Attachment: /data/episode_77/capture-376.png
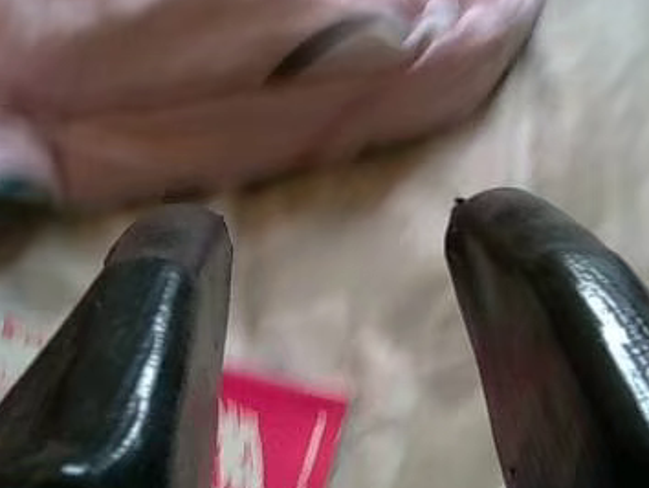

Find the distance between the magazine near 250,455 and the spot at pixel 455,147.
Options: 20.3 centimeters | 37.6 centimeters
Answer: 20.3 centimeters
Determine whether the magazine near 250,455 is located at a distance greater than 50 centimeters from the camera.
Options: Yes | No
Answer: No
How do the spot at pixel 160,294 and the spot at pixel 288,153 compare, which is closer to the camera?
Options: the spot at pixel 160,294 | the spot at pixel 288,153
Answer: the spot at pixel 160,294
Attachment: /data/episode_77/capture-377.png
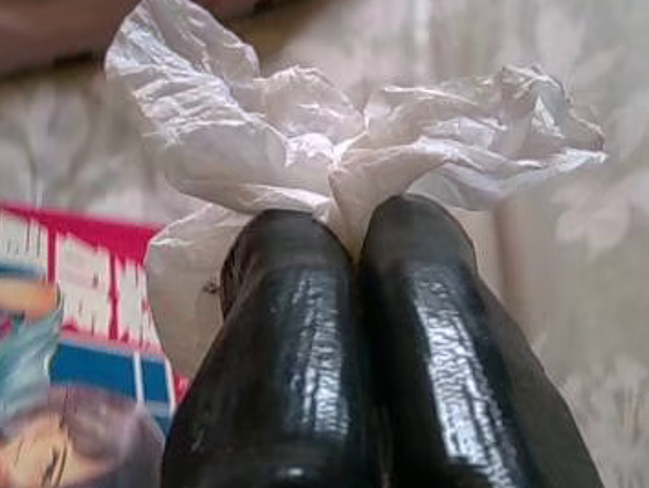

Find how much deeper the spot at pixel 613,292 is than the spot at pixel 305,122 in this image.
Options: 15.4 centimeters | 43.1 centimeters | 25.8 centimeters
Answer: 15.4 centimeters
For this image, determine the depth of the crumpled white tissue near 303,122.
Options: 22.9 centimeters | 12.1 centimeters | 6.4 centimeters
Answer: 12.1 centimeters
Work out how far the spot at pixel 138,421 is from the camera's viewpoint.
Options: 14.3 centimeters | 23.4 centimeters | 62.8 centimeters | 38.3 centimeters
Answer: 23.4 centimeters
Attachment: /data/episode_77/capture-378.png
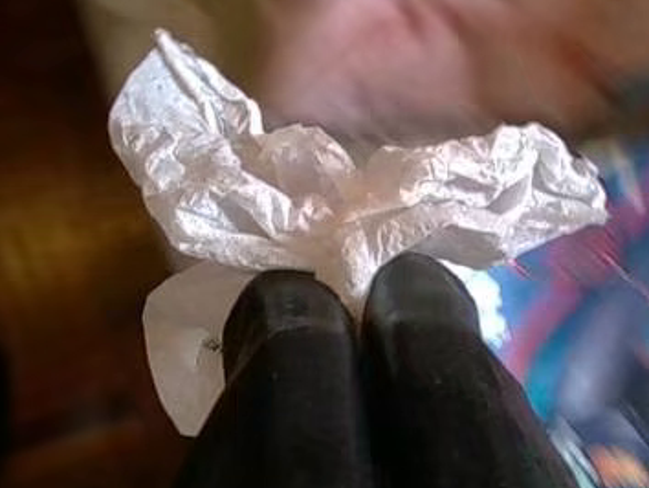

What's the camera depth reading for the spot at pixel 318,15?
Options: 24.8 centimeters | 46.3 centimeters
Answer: 24.8 centimeters
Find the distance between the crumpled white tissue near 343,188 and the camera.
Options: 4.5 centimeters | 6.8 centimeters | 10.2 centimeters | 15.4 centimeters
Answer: 10.2 centimeters
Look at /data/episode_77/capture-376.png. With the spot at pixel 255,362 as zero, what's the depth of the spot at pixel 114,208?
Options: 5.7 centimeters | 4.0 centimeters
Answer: 5.7 centimeters
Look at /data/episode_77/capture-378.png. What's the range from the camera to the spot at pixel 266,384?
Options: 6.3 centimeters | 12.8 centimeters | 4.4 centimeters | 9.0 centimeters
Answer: 6.3 centimeters
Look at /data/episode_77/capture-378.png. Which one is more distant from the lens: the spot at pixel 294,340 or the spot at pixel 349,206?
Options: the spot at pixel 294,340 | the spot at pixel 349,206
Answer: the spot at pixel 349,206
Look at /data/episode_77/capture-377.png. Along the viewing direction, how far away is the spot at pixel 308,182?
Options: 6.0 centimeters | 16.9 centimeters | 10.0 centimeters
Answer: 10.0 centimeters
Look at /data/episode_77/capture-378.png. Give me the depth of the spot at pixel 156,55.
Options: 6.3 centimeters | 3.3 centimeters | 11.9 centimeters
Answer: 11.9 centimeters
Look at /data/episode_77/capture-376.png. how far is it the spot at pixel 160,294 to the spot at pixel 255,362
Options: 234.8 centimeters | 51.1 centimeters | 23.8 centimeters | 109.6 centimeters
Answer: 23.8 centimeters
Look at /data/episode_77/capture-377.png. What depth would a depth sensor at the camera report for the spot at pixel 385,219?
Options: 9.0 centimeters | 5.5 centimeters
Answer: 9.0 centimeters
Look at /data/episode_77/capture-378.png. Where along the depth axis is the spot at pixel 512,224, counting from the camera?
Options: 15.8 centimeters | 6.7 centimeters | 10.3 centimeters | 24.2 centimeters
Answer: 10.3 centimeters
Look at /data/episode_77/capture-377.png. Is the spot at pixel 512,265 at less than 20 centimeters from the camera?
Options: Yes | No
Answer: No
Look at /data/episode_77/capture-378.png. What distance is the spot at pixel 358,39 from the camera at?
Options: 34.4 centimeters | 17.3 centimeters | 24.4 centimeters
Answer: 24.4 centimeters
